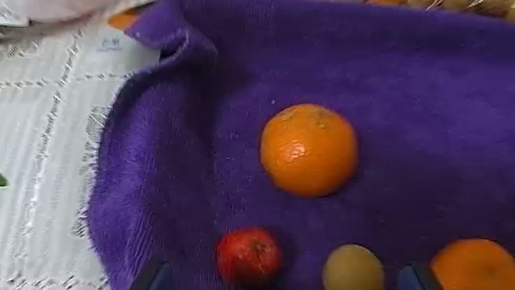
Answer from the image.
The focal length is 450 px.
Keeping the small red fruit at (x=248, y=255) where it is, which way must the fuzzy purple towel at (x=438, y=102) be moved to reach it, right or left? Left.
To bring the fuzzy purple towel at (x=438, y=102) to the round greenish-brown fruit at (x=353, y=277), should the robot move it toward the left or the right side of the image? Left.
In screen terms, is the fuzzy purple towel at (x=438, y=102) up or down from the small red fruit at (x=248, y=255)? Up.
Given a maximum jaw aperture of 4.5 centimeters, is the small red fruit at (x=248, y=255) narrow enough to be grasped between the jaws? Yes.
